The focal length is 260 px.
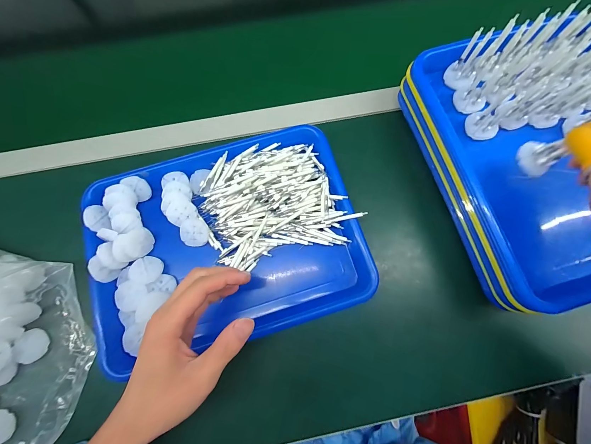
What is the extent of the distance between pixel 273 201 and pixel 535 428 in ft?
1.86

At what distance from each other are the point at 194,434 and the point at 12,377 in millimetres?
236

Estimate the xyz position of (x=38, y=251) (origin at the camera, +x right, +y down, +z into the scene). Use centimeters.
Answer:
(-47.1, 5.5, 48.4)

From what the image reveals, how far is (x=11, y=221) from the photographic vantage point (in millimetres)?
433

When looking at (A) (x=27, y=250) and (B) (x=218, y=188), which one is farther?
(A) (x=27, y=250)

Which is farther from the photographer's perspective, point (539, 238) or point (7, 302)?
point (539, 238)

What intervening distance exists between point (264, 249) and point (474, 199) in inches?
9.80

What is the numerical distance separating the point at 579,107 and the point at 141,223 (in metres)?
0.57

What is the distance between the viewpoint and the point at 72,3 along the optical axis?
113.0cm

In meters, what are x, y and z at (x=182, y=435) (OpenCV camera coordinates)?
(-0.122, 0.230, 0.285)

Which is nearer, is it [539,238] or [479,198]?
[479,198]

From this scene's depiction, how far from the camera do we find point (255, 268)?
0.34 meters

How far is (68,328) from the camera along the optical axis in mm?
326

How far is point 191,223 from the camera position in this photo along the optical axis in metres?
0.34

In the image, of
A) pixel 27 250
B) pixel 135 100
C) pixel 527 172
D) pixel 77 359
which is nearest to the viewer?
pixel 527 172

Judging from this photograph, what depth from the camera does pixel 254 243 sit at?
333 mm

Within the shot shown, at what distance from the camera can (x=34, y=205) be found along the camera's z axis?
0.45m

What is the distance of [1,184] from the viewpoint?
40.1cm

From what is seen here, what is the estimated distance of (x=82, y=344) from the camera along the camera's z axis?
12.60 inches

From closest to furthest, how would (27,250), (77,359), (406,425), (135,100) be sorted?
(77,359), (406,425), (27,250), (135,100)

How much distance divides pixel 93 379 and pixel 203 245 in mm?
206

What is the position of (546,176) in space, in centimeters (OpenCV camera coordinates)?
(32.7, -5.9, 34.5)

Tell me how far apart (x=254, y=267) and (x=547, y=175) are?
1.308 feet
